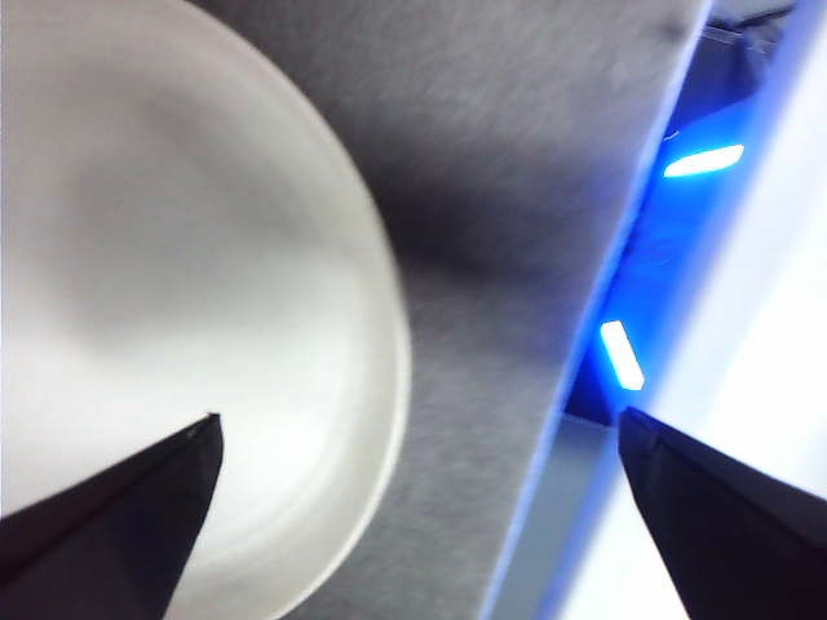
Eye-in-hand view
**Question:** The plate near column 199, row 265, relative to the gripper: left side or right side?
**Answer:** left

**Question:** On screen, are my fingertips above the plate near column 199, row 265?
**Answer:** no

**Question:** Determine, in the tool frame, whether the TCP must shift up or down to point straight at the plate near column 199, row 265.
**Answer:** up

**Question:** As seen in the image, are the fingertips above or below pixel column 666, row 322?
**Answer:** below

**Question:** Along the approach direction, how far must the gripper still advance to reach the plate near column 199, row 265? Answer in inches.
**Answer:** 2.4

